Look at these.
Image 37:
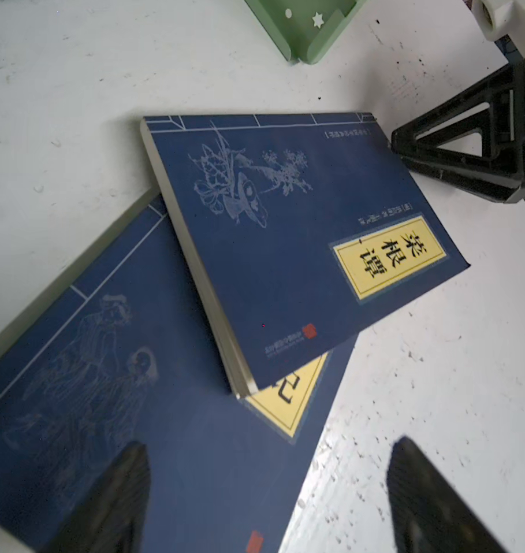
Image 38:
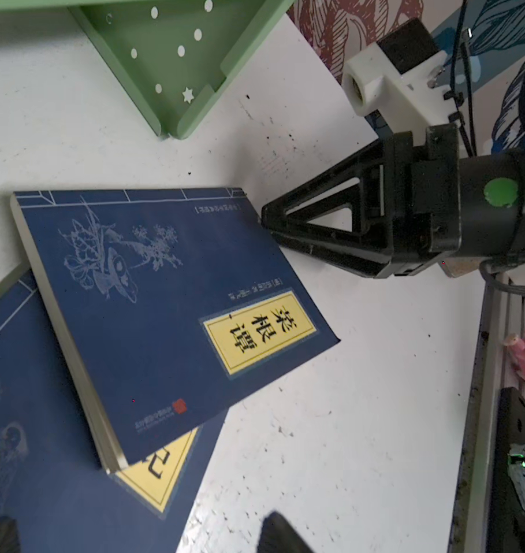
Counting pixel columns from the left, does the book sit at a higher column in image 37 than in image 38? yes
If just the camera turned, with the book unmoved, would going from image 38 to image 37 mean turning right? no
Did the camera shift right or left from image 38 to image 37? left
